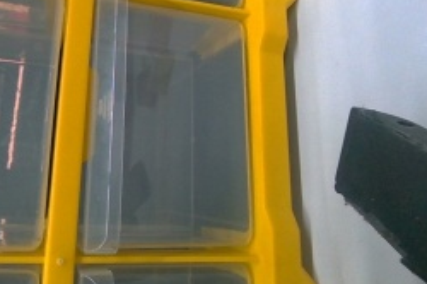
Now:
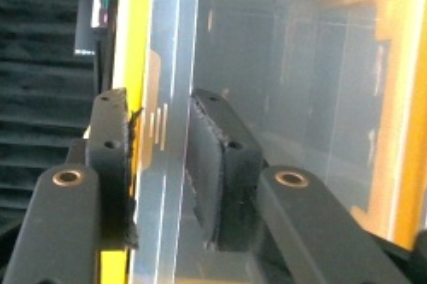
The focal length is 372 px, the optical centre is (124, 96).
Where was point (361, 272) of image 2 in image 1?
on the gripper
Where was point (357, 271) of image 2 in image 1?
on the gripper
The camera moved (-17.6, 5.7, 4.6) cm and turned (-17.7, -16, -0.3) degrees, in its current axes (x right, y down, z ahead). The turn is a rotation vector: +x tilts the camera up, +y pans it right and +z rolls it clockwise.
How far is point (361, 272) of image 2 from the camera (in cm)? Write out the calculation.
In image 1: it moves with the camera, so can't triangulate
Depth by eye ≈ 5.2 cm
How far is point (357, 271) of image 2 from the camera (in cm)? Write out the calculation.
In image 1: it moves with the camera, so can't triangulate
Depth by eye ≈ 5.2 cm
